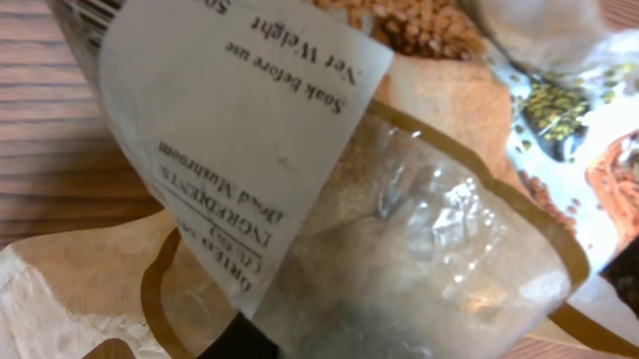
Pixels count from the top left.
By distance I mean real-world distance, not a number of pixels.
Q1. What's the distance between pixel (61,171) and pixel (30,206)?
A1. about 20 millimeters

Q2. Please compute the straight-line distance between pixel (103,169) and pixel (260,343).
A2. about 125 millimeters

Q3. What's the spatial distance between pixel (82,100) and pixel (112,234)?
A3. about 59 millimeters

